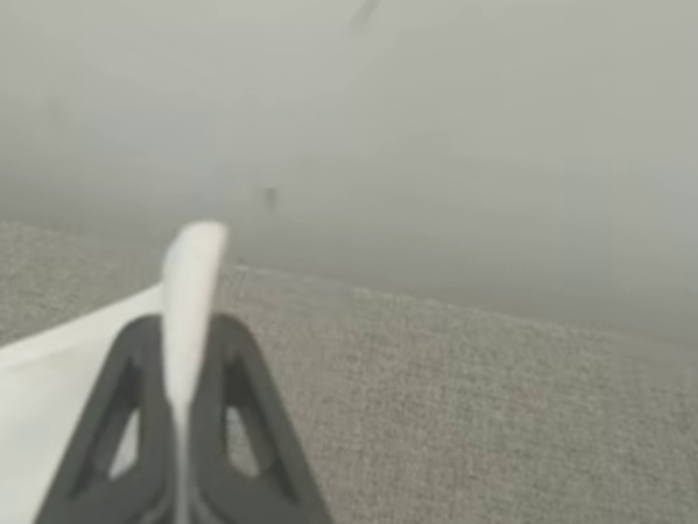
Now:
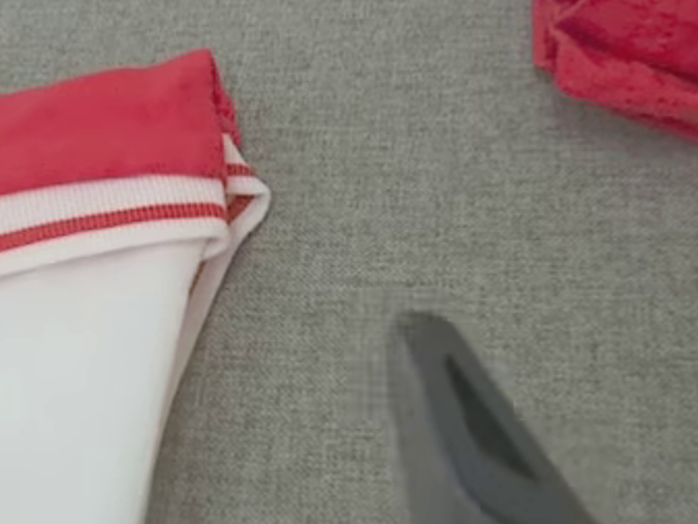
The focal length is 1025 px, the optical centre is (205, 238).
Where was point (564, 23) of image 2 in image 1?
out of view
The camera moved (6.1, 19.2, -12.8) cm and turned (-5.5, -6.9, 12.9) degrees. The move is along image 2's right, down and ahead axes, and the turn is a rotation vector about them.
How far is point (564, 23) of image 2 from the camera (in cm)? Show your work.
Same point in image 1: out of view, so can't triangulate
Estimated depth ≈ 18.4 cm
